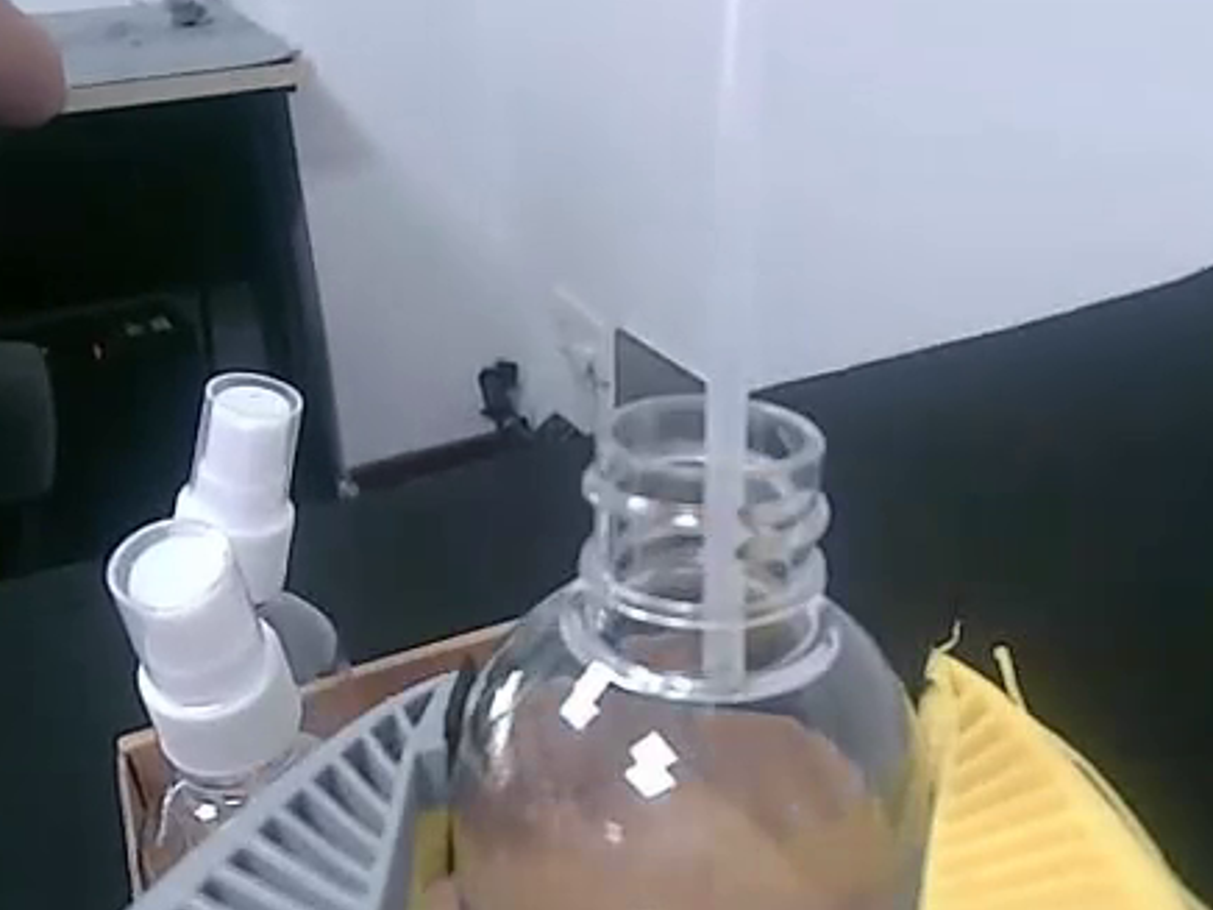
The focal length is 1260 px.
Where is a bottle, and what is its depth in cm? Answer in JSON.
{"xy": [691, 841], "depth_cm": 10.6}
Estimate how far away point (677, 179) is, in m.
1.354
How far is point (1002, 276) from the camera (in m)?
0.985
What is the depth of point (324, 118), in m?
1.731
